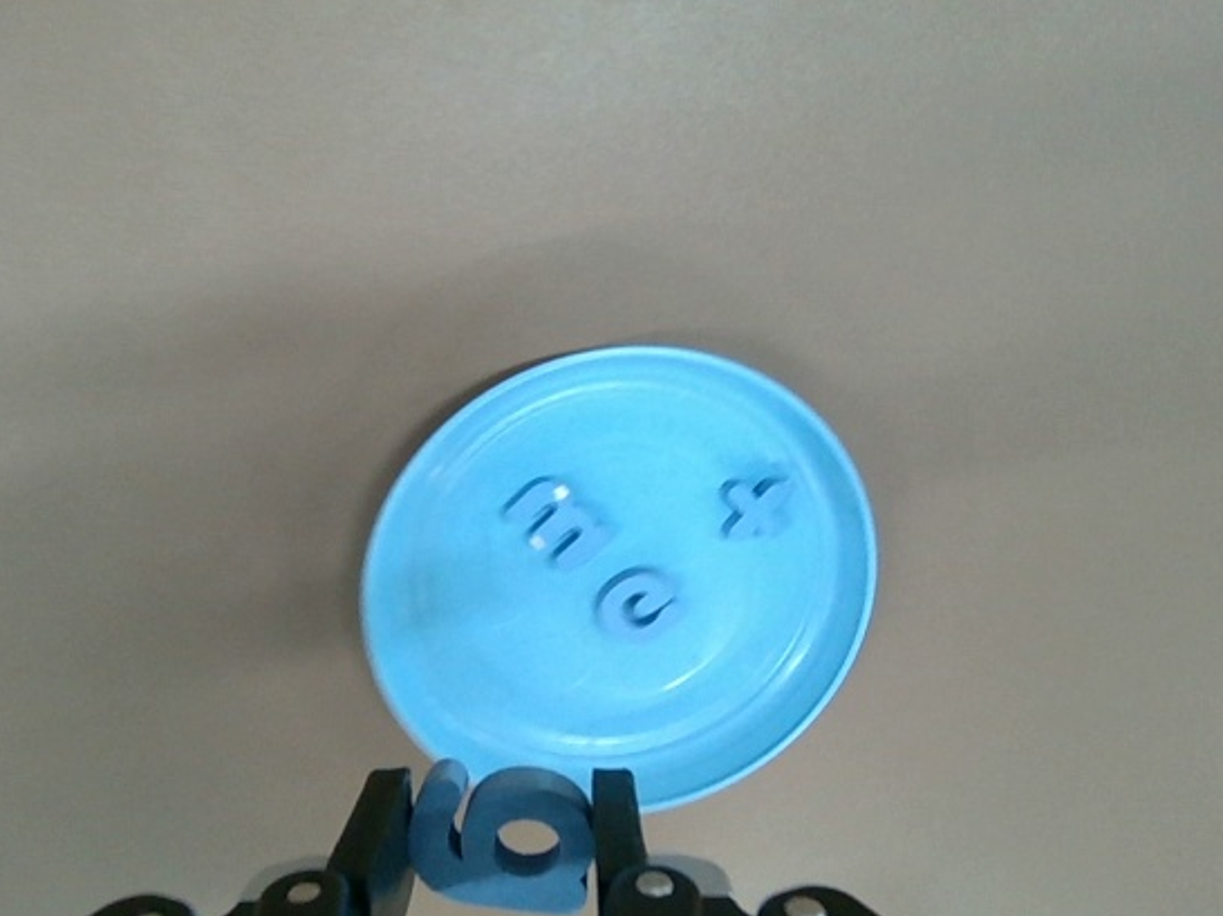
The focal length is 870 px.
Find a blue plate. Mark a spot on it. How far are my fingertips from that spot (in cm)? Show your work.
Where the fingertips would meet: at (499, 816), depth ≈ 16.4 cm
Blue plate: at (619, 576), depth ≈ 34.9 cm
Forward = object depth − fingertip depth = 34.9 − 16.4 = 18.5 cm
Right of the fingertips ≈ 3.6 cm
Down from the fingertips ≈ -2.9 cm
Total distance = √(forward² + right² + down²) = √(18.5² + 3.6² + (-2.9)²) = 19.1 cm
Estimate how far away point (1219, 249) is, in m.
0.334
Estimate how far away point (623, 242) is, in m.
0.308
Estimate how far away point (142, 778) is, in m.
0.359
